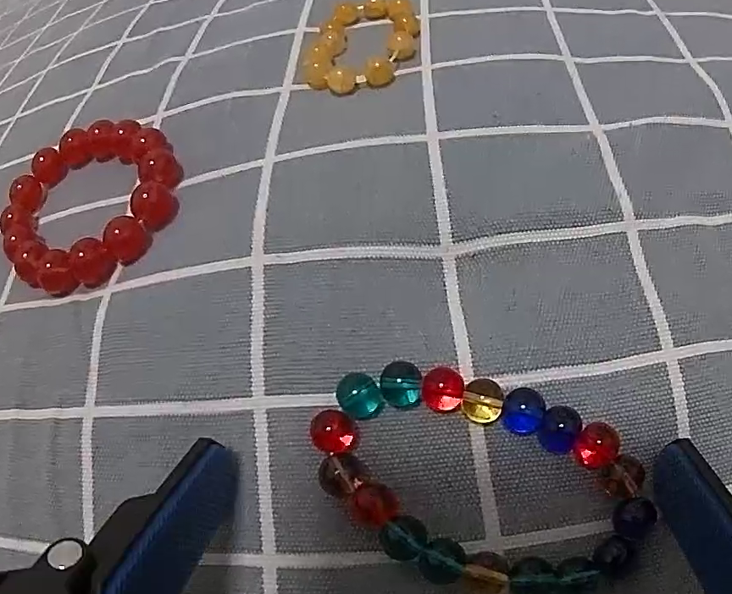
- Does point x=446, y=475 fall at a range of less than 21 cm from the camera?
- yes
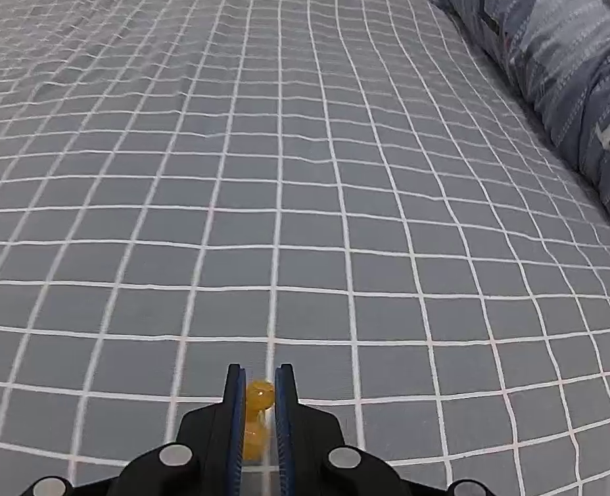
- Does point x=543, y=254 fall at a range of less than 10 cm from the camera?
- no
